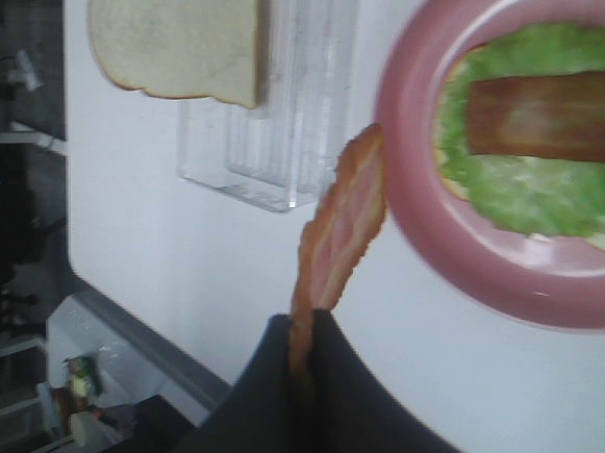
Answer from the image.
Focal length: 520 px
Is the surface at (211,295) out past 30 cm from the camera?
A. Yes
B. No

A

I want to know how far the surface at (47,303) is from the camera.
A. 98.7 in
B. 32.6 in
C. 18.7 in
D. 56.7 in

A

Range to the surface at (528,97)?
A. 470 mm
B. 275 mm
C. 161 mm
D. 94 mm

B

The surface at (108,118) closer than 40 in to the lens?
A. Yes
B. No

A

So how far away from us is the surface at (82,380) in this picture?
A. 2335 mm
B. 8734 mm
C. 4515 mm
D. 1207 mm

D

